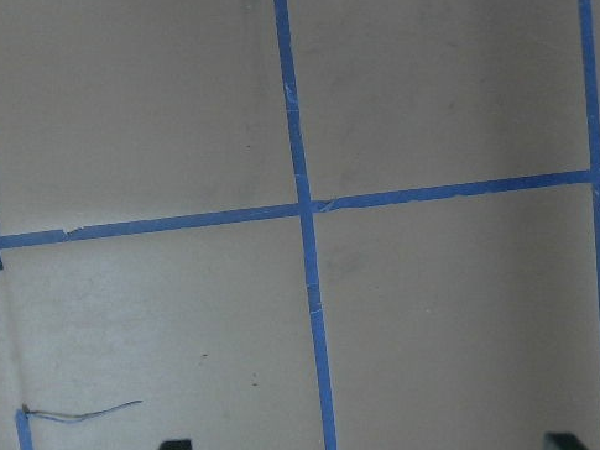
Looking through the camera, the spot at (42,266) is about 0.46 metres away.
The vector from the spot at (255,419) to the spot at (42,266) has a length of 0.21 metres.
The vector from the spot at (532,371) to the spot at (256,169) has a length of 0.28 metres.
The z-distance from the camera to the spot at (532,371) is 0.47 metres.
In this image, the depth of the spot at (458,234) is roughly 0.46 metres.
